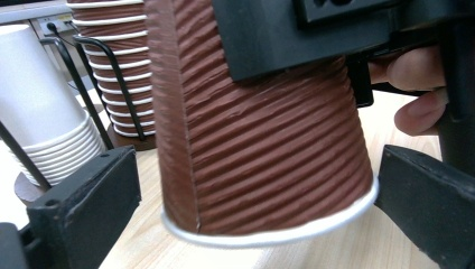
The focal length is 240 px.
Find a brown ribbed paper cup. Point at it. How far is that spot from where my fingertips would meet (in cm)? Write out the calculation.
Where the fingertips would meet: pixel (258, 150), depth ~ 11.4 cm
Brown ribbed paper cup: pixel (266, 170), depth ~ 6.0 cm
Forward = object depth - fingertip depth = 6.0 - 11.4 = -5.4 cm
Right of the fingertips ~ -0.3 cm
Down from the fingertips ~ 0.1 cm
Distance = sqrt(forward**2 + right**2 + down**2) = sqrt((-5.4)**2 + (-0.3)**2 + 0.1**2) = 5.4 cm
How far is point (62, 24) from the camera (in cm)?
128.4
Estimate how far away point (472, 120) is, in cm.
8.7
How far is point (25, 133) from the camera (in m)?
0.203
